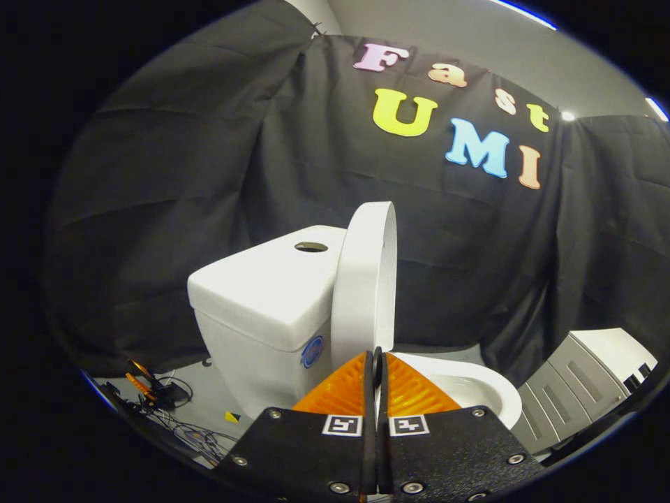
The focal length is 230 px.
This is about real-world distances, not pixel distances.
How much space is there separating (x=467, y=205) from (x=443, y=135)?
0.408m

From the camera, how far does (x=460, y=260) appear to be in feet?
3.223

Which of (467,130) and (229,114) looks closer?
(229,114)

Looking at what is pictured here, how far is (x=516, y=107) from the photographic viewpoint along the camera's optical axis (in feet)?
2.191

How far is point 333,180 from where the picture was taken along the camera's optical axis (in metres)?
0.947

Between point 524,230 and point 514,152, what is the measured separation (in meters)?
0.489

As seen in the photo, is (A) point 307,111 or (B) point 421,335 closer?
(A) point 307,111

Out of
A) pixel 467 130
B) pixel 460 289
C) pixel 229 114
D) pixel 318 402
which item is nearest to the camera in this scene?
pixel 318 402

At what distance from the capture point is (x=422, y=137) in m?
0.847

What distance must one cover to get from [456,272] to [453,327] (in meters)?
0.418

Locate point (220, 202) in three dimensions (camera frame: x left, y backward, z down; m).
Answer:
(0.483, -0.817, -0.226)

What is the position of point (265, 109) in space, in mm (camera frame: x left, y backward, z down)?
(343, -741, -688)

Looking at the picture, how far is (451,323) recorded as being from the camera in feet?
3.627

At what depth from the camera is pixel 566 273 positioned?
2.204ft

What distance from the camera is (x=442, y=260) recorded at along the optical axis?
3.285ft

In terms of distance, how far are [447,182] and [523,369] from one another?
132.8 cm

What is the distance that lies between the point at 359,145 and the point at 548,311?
1.410m

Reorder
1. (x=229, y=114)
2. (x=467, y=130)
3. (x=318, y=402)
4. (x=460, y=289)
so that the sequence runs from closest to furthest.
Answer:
(x=318, y=402)
(x=229, y=114)
(x=467, y=130)
(x=460, y=289)

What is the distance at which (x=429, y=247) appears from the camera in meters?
0.996

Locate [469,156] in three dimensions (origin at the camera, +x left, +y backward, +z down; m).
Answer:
(-0.607, -0.834, -0.528)

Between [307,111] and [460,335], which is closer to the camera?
[307,111]

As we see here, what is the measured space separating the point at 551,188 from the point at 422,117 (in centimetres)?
83.7

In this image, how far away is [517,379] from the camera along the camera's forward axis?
776mm
